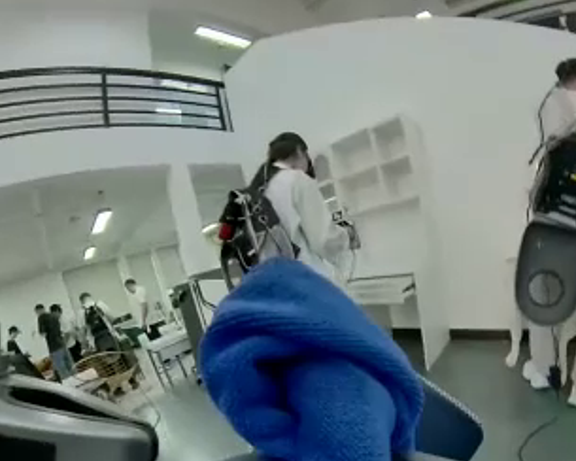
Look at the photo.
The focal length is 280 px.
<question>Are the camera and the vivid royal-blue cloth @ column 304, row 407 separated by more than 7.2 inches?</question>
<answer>no</answer>
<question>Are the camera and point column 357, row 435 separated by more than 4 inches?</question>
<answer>no</answer>
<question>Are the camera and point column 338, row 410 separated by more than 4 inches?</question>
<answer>no</answer>
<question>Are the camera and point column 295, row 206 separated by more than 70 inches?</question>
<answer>no</answer>
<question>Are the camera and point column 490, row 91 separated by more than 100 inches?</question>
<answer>no</answer>
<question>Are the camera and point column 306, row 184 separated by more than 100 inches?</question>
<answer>no</answer>
